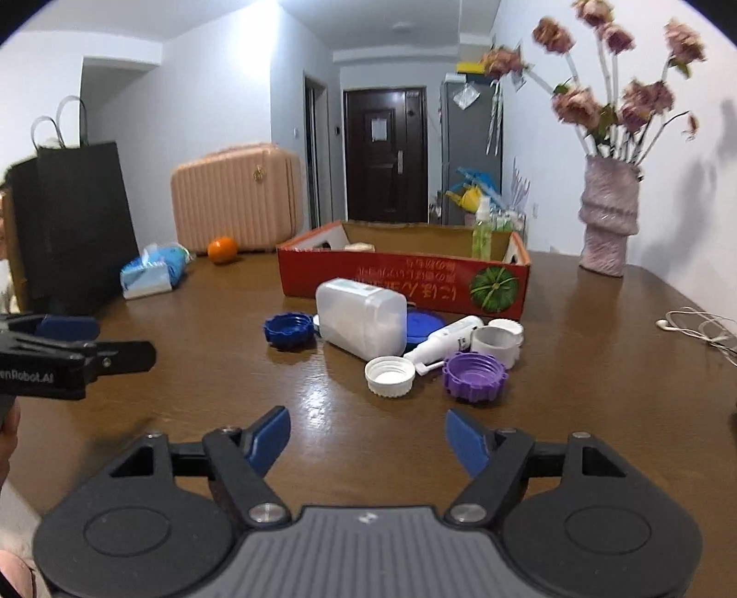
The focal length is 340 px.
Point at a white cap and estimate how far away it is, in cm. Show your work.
Position in the image: (390, 376)
Opposite edges: (365, 377), (414, 377)
Apparent size = 414 - 365 = 49 px
Actual size ≈ 4.0 cm
Distance = focal length · actual size / apparent size = 340 · 4.0 / 49 = 27.8 cm
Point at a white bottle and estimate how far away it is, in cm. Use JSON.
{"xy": [451, 339], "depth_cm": 31.3}
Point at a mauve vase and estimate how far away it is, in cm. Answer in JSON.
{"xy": [610, 200], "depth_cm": 50.4}
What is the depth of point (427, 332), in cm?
34.5
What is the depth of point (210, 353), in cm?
34.5
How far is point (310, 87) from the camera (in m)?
3.245
